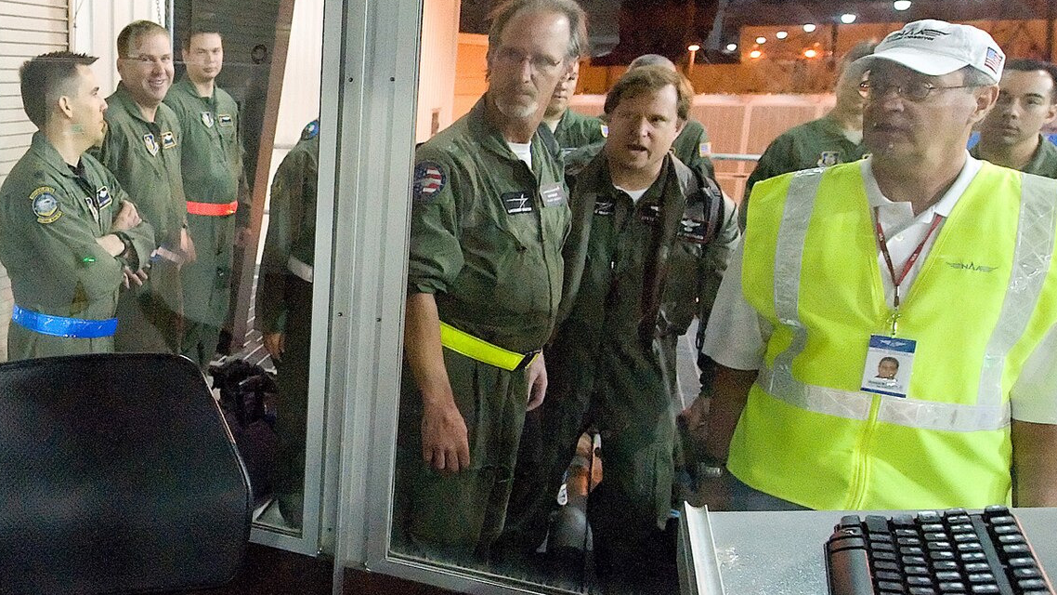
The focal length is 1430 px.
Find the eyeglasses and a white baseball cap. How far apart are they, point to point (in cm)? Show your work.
Eyeglasses: at (906, 87), depth ≈ 204.7 cm
White baseball cap: at (941, 48), depth ≈ 200.9 cm
Offset across the image ≈ 5.7 cm
Depth offset = 204.7 - 200.9 = 3.8 cm
Distance = √(offset across the image² + depth offset²) = √(5.7² + 3.8²) = 6.9 cm
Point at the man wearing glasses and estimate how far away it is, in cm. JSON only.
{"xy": [482, 286], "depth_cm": 255.3}
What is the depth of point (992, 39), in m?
2.032
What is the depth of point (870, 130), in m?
2.095
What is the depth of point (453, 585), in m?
2.483
